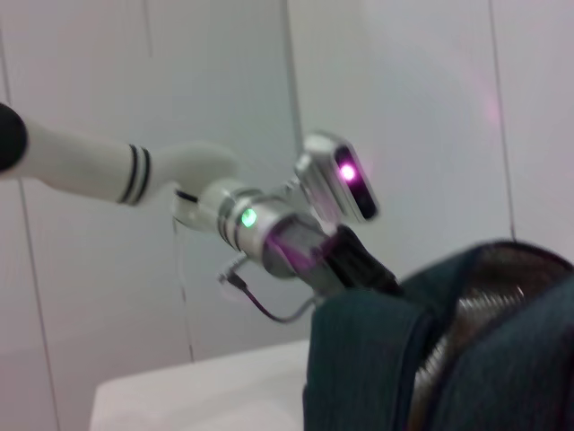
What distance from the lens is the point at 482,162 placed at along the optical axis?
2.678 ft

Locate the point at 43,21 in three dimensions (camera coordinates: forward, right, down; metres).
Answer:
(1.375, -0.626, -0.494)

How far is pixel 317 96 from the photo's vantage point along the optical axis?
1.345 metres

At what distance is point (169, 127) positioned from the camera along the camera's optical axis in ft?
4.793

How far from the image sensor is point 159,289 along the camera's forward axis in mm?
1501

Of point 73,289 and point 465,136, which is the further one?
point 73,289

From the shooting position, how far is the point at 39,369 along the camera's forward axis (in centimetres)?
146.9

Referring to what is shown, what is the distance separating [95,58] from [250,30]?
0.411m

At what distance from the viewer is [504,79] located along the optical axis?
75.1 centimetres

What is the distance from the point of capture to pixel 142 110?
4.736ft

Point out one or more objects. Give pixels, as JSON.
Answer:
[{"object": "bag", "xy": [377, 360]}]

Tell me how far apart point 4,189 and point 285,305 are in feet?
2.649

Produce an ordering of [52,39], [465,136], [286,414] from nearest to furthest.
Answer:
[286,414], [465,136], [52,39]

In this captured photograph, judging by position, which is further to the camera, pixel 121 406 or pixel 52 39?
pixel 52 39

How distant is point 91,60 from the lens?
1408 mm

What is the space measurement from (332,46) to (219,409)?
86.6cm

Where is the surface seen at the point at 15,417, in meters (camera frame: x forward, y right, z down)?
(1.469, -0.744, 0.537)

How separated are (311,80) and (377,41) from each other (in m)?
0.341
